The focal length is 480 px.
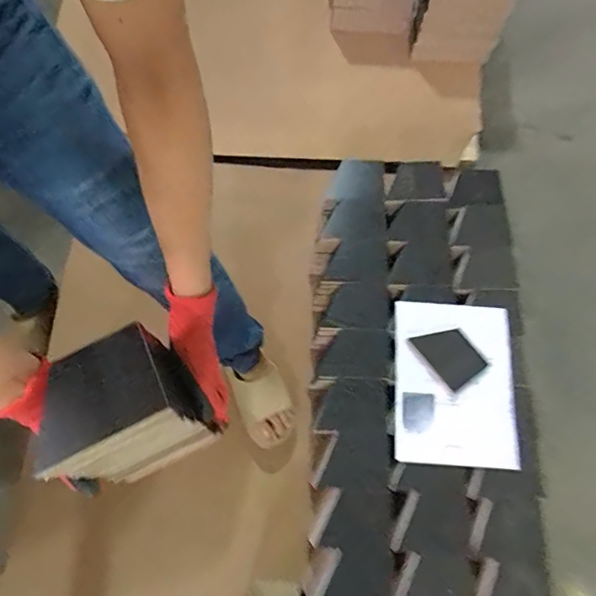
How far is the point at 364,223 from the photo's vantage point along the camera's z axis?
104.1cm

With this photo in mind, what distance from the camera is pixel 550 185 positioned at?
5.238 ft

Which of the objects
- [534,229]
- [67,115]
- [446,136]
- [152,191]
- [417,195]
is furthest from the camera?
[534,229]

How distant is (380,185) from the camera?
1.085 meters

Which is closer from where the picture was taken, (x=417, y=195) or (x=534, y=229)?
(x=417, y=195)

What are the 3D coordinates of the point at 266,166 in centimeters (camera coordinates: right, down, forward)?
(-8.3, -34.6, 126.2)

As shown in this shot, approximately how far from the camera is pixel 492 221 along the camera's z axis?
1023mm

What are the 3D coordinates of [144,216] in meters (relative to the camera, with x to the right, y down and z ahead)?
(-0.192, -0.102, 0.602)

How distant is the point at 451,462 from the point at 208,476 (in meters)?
0.559

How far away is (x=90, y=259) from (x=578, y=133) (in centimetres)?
150.3

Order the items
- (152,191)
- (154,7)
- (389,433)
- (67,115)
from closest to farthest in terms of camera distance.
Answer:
(154,7) → (152,191) → (67,115) → (389,433)

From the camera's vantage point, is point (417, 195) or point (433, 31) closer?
point (417, 195)

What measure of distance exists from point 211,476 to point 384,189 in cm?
75.8

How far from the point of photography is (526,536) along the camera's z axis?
30.76 inches

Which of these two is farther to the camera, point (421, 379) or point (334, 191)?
point (334, 191)

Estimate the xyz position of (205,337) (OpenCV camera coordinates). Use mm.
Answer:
(-104, 45, 541)

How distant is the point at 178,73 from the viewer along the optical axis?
400mm

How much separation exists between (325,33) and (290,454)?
120.8 cm

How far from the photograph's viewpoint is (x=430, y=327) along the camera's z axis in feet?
3.022

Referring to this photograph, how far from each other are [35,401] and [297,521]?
72.6cm

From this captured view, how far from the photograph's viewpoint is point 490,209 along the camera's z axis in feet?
3.438

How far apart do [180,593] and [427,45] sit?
1552mm

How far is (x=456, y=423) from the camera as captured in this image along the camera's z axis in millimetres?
856
